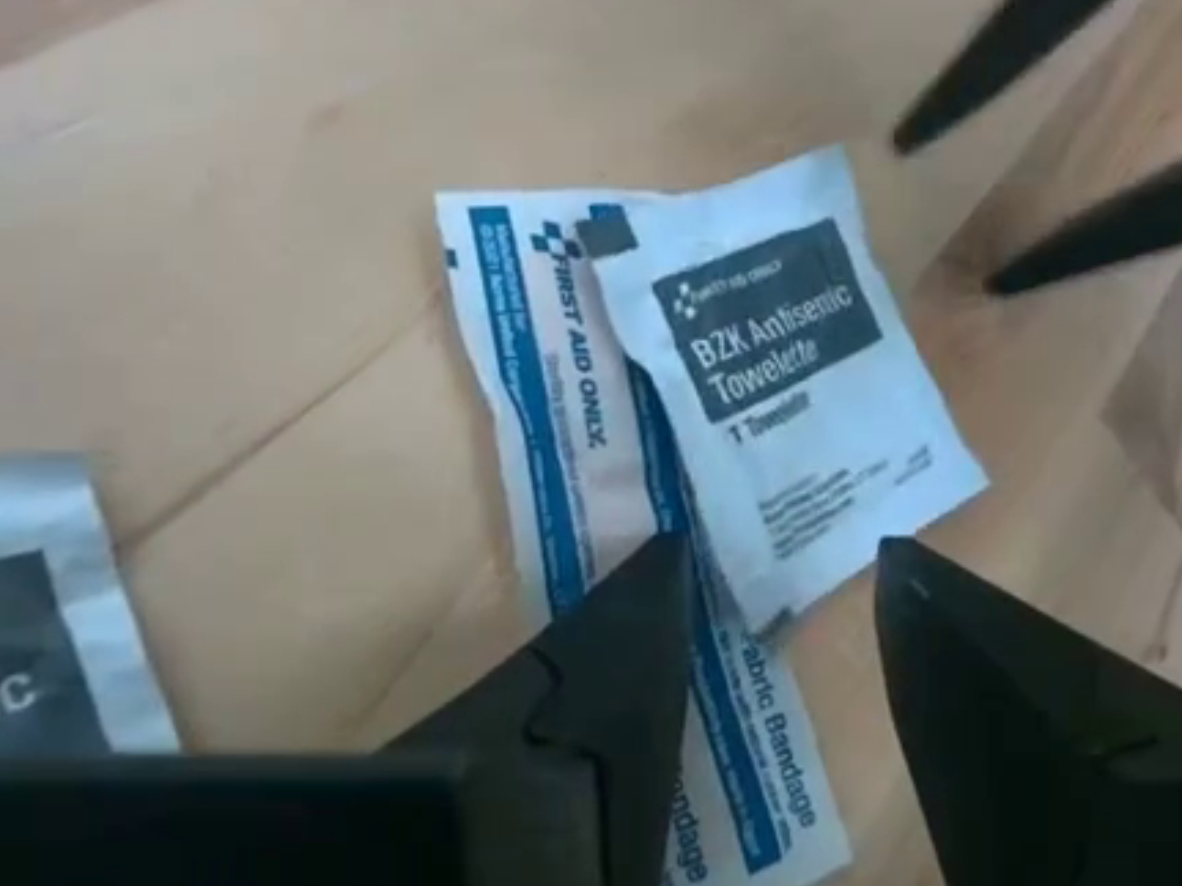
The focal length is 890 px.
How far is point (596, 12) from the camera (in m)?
0.114
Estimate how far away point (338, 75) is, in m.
0.096
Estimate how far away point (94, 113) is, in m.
0.084
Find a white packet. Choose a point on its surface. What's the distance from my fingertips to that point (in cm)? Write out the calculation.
Where the fingertips would meet: pixel (784, 567), depth ≈ 10.9 cm
White packet: pixel (747, 294), depth ≈ 11.6 cm
Ahead = object depth - fingertip depth = 11.6 - 10.9 = 0.7 cm
Right of the fingertips ≈ -0.4 cm
Down from the fingertips ≈ -3.4 cm
Distance = √(ahead² + right² + down²) = √(0.7² + (-0.4)² + (-3.4)²) = 3.5 cm
